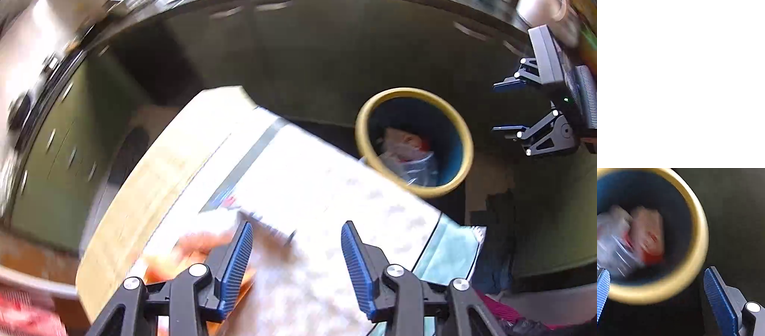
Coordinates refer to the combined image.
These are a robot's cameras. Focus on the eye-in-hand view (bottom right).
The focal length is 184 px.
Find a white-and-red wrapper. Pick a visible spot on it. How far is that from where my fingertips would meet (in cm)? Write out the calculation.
Where the fingertips would meet: at (655, 277), depth ≈ 12.9 cm
White-and-red wrapper: at (649, 233), depth ≈ 37.4 cm
Ahead = object depth - fingertip depth = 37.4 - 12.9 = 24.5 cm
Right of the fingertips ≈ -1.2 cm
Down from the fingertips ≈ -2.4 cm
Distance = sqrt(ahead^2 + right^2 + down^2) = sqrt(24.5^2 + (-1.2)^2 + (-2.4)^2) = 24.6 cm
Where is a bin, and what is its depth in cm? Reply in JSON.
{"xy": [632, 228], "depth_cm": 38.8}
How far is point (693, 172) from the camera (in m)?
0.87
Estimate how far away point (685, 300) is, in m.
0.88
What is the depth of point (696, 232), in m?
0.29
